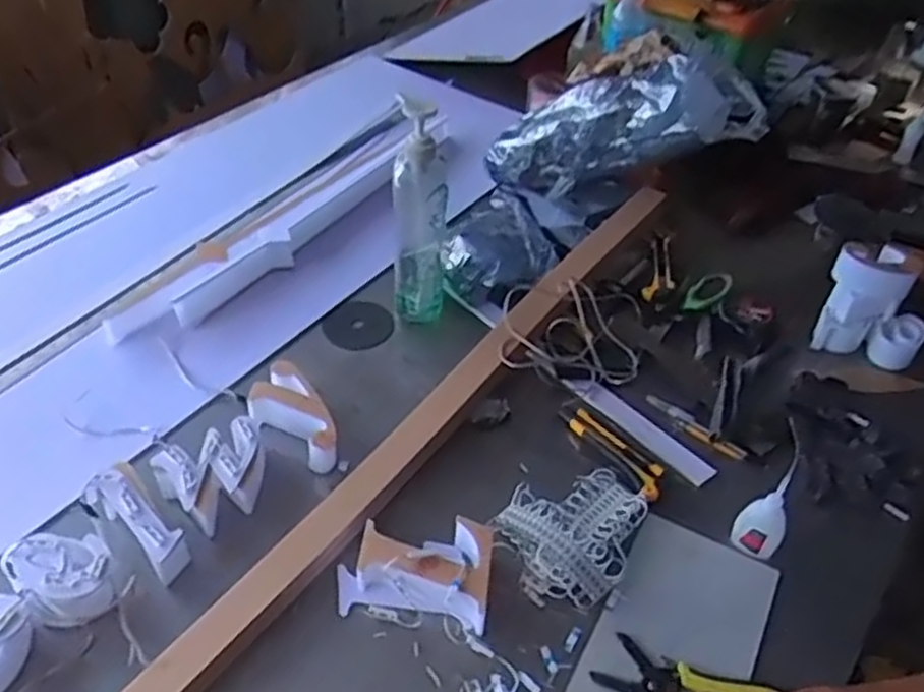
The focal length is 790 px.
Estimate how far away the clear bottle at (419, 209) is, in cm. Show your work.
Edges: (419, 101), (419, 322)
Actual size ≈ 27.0 cm
Size in pixels = 322 − 101 = 221 px
Depth = focal length × actual size ÷ size in pixels = 790 × 27.0 ÷ 221 = 96.5 cm
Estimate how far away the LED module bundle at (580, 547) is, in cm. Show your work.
Edges: (492, 519), (645, 518)
Actual size ≈ 15.7 cm
Size in pixels = √((645 − 492)² + (519 − 518)²) = 153 px
Depth = focal length × actual size ÷ size in pixels = 790 × 15.7 ÷ 153 = 81.1 cm
